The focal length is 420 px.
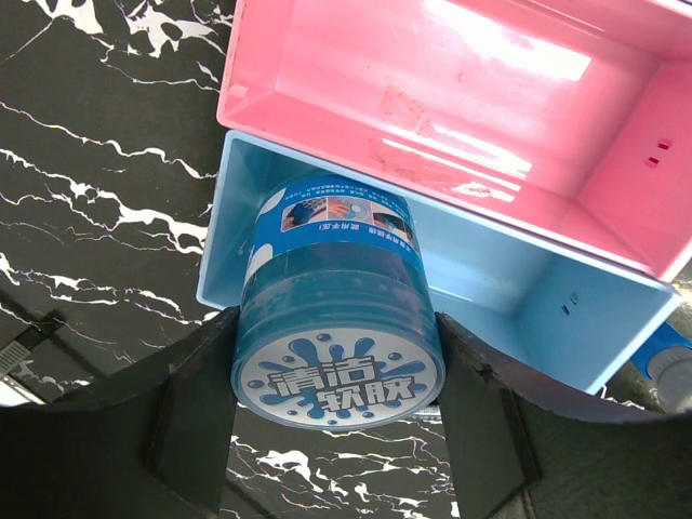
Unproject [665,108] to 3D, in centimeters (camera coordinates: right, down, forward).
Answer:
(12.9, -6.3, 16.9)

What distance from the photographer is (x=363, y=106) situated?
7.72 inches

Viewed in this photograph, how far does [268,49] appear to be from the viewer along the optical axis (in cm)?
16.4

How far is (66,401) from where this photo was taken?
0.066 m

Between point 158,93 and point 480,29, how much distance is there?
15.4cm

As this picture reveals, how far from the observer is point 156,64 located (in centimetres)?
20.0

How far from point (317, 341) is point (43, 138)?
209mm

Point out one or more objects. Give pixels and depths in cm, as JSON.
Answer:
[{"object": "blue bottle", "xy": [335, 324], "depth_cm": 10.4}]

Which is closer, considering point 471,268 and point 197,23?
point 197,23

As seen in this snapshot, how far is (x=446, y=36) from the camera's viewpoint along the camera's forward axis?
182mm

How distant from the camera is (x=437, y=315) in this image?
13.7cm

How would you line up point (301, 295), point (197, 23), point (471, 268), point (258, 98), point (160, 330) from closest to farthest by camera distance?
point (301, 295) → point (258, 98) → point (197, 23) → point (471, 268) → point (160, 330)

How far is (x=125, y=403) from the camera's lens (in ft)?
0.211

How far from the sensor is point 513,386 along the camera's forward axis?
0.081 metres

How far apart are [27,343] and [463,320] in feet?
0.893

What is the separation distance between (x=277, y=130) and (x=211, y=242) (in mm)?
50

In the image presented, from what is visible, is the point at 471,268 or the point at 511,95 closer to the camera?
the point at 511,95

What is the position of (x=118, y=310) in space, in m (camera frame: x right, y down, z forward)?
(-0.147, 0.030, 0.268)
